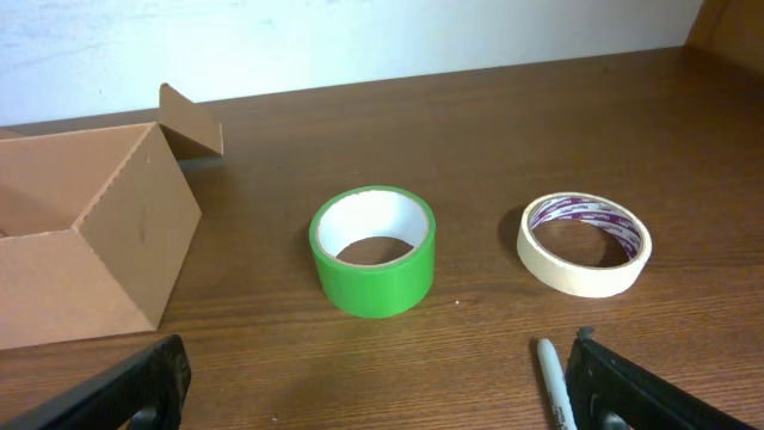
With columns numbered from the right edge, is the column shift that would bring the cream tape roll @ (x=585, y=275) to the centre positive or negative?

positive

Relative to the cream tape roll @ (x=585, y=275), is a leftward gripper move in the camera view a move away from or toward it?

away from

